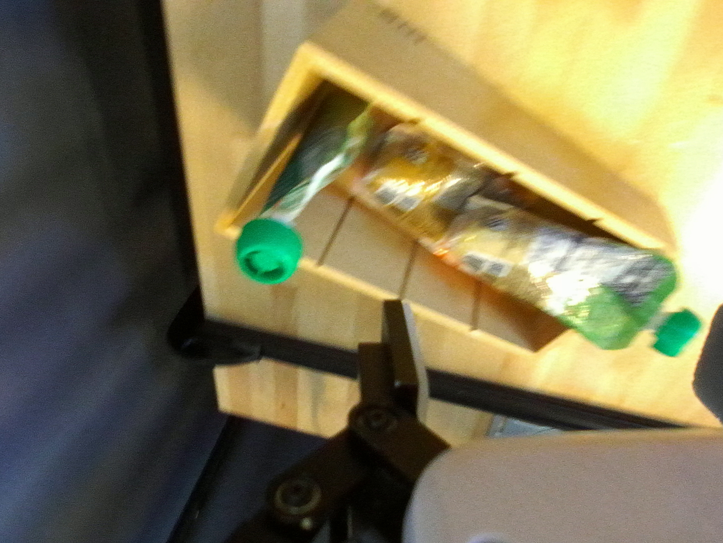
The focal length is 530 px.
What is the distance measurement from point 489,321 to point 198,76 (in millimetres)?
284

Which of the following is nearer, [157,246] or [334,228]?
[334,228]

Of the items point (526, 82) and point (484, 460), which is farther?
point (526, 82)

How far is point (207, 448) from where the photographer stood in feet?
3.09

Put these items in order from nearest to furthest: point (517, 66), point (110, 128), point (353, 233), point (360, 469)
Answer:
1. point (360, 469)
2. point (517, 66)
3. point (353, 233)
4. point (110, 128)

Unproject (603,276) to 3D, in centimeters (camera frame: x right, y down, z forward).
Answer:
(15.6, 0.4, 34.6)

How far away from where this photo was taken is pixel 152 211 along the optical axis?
65.9 cm

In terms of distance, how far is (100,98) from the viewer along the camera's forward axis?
21.08 inches

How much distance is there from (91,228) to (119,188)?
0.199ft

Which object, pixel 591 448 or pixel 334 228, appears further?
pixel 334 228

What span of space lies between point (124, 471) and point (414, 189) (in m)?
0.59

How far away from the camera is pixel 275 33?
0.36 metres

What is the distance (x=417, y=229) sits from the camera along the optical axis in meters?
0.39

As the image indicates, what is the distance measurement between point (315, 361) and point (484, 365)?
0.540 ft

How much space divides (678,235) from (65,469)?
0.64 m

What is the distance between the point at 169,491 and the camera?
827 mm

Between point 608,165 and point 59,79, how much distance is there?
1.550 ft

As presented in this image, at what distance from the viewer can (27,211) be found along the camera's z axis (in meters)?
0.47

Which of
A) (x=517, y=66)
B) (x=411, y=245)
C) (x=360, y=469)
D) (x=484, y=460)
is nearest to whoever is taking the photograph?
(x=484, y=460)

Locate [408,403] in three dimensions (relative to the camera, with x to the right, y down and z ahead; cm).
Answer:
(1.0, 2.8, 11.1)

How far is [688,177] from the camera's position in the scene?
355mm

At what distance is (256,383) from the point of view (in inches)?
23.62

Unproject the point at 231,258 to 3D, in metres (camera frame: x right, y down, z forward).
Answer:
(-0.122, -0.012, 0.492)
